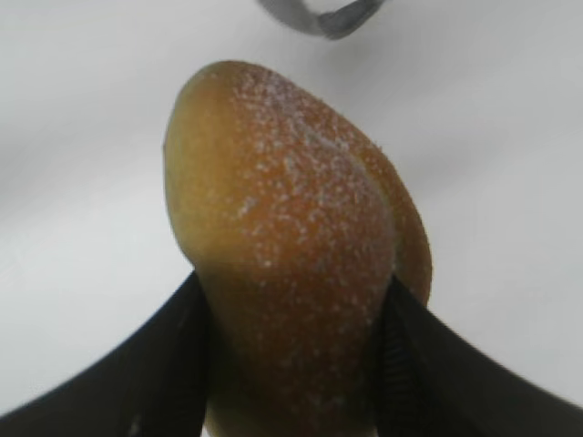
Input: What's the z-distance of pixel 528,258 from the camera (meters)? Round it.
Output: 0.35 meters.
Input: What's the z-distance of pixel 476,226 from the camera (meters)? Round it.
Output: 0.34 meters.
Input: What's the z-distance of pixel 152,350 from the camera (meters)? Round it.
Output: 0.08 meters.
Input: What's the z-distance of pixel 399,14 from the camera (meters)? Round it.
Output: 0.30 meters.
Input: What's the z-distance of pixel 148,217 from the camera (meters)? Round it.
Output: 0.29 meters.
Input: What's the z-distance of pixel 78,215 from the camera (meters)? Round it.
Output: 0.28 meters.
